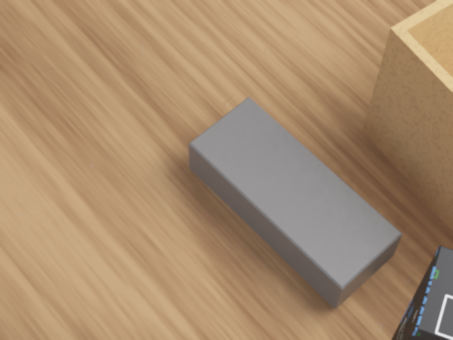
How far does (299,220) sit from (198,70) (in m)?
0.162

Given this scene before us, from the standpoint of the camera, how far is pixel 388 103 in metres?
0.624

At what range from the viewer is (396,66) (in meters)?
0.591

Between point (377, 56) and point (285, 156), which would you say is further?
point (377, 56)

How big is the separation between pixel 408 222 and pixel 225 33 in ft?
0.666

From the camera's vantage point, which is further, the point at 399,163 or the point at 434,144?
the point at 399,163

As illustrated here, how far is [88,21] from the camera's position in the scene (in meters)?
0.722

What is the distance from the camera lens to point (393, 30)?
0.572 metres

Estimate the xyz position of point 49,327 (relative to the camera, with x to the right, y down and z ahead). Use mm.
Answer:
(-114, 101, 602)

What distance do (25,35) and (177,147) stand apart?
154 millimetres

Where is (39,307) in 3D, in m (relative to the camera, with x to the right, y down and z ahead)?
(-0.121, 0.090, 0.609)

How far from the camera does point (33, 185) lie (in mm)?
653

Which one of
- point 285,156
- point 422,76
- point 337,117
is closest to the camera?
point 422,76

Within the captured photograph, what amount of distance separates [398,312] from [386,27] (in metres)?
0.233

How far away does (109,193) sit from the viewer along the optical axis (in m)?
0.650

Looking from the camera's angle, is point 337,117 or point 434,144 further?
point 337,117

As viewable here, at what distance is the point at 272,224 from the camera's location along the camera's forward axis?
60.3cm

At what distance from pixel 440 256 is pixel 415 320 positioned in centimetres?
3.2

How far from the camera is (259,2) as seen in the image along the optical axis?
734 millimetres

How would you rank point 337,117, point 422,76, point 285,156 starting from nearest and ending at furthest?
point 422,76
point 285,156
point 337,117

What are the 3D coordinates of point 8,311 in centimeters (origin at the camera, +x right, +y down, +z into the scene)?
(-14.1, 9.2, 60.7)

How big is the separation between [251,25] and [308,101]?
0.081 m

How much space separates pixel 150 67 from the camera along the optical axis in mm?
702
